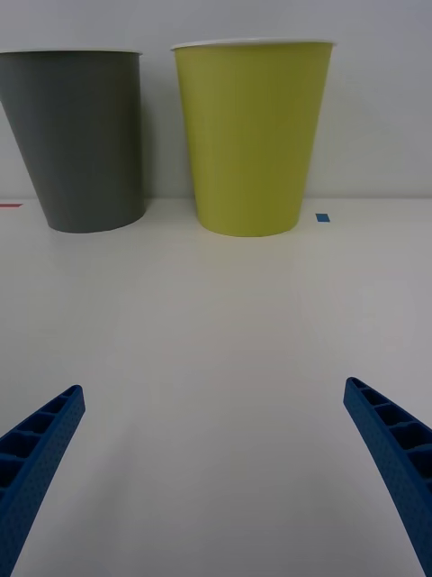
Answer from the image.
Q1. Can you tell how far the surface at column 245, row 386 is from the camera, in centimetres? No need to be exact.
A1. ~26 cm

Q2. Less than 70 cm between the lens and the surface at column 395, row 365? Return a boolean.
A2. true

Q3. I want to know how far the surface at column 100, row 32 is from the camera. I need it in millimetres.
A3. ~525 mm

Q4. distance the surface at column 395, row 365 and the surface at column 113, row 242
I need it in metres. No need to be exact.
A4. ~0.38 m

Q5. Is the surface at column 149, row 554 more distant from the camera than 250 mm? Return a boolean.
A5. false

